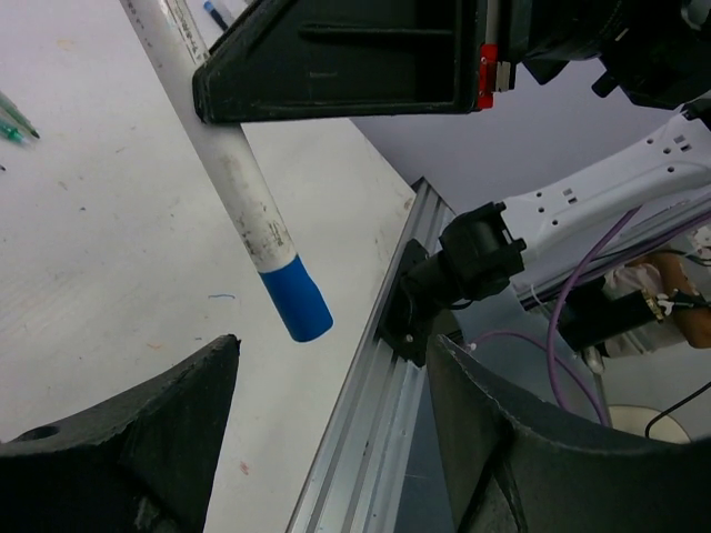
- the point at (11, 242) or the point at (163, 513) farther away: The point at (11, 242).
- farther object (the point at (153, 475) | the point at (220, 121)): The point at (220, 121).
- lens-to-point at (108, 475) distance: 6.8 centimeters.
